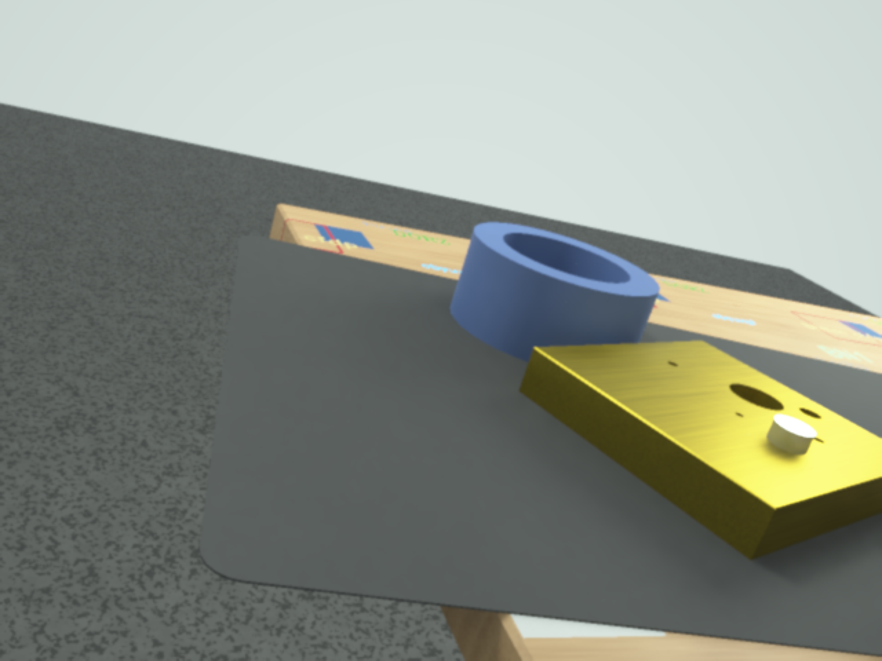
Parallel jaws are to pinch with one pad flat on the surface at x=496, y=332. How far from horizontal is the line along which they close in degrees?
About 0°

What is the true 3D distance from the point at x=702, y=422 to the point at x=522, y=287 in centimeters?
About 11.8 centimetres

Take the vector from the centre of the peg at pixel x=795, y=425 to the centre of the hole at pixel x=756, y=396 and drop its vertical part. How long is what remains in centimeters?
About 5.3 centimetres

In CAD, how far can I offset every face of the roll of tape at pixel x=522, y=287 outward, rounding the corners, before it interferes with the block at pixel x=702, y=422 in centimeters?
About 0.7 centimetres

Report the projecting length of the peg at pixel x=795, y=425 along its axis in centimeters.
About 0.9 centimetres

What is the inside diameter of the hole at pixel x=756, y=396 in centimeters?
About 2.8 centimetres

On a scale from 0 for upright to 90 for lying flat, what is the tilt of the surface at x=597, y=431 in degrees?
About 0°

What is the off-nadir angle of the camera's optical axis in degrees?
About 70°

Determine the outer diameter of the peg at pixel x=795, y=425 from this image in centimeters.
About 1.8 centimetres

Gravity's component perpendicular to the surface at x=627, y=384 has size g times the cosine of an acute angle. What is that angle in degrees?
About 0°

